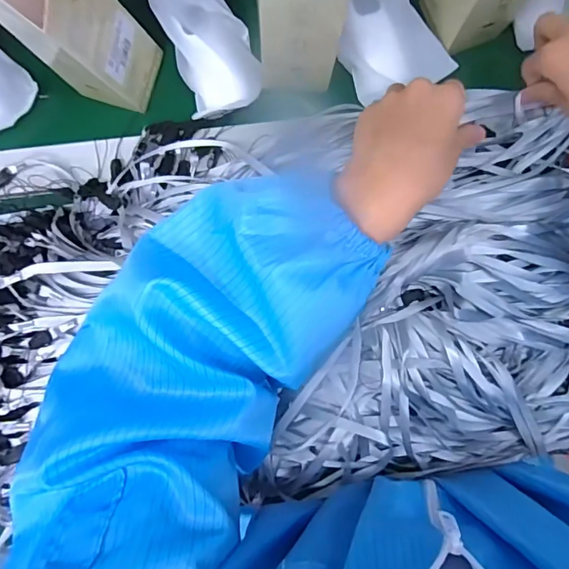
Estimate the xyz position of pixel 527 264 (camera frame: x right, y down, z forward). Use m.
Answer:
(0.194, -0.017, 0.350)

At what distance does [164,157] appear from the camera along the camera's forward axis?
424 millimetres

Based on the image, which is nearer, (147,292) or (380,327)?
(147,292)

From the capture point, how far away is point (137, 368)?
1.125 feet

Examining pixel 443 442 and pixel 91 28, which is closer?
pixel 91 28

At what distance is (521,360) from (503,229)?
12.3 cm

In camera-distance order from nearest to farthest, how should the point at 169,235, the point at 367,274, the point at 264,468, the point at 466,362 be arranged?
the point at 367,274 < the point at 169,235 < the point at 466,362 < the point at 264,468

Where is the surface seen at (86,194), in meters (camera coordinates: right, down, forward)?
(-0.168, -0.080, 0.421)

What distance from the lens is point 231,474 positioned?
349mm

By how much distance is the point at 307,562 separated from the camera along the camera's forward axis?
0.287 meters

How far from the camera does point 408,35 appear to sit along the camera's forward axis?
40.0 centimetres

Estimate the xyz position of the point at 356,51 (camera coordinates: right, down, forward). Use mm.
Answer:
(67, -216, 406)

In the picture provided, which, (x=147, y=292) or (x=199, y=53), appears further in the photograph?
(x=199, y=53)

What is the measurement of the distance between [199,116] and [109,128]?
0.309 ft

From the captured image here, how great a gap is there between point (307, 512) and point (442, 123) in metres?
0.291

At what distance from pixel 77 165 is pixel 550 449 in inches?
19.49

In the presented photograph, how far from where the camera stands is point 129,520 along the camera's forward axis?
0.937ft

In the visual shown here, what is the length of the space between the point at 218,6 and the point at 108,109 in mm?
142

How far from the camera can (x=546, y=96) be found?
36.6 centimetres

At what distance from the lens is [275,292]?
27.4 cm

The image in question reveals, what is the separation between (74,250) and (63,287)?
3.3cm

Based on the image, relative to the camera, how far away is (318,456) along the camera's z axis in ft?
1.317

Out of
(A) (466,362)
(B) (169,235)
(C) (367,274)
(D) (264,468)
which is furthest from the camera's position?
(D) (264,468)
